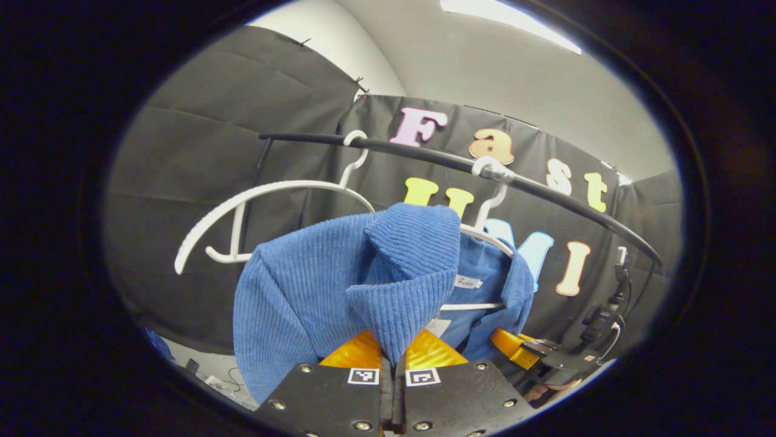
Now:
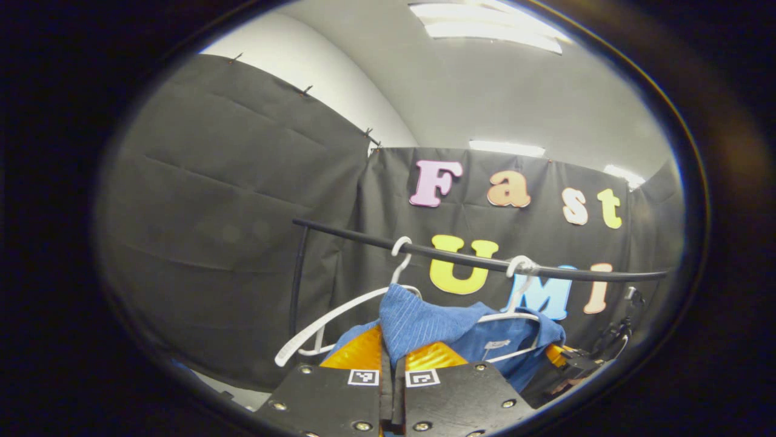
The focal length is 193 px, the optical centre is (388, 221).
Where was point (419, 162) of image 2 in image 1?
[405, 109]
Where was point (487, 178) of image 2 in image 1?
[472, 132]
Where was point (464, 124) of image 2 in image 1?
[461, 89]
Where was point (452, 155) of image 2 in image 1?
[440, 107]
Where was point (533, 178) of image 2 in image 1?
[520, 141]
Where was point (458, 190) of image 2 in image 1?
[440, 138]
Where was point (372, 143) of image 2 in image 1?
[360, 90]
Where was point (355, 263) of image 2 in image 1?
[324, 204]
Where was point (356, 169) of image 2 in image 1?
[340, 111]
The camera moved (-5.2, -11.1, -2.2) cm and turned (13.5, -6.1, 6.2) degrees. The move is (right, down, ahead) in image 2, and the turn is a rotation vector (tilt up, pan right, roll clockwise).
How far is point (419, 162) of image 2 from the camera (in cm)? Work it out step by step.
Same point in image 1: (405, 109)
Lens distortion: too large to triangulate
Estimated depth ≈ 116.8 cm
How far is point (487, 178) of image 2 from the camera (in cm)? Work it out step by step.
Same point in image 1: (472, 132)
Lens distortion: too large to triangulate
Estimated depth ≈ 95.1 cm
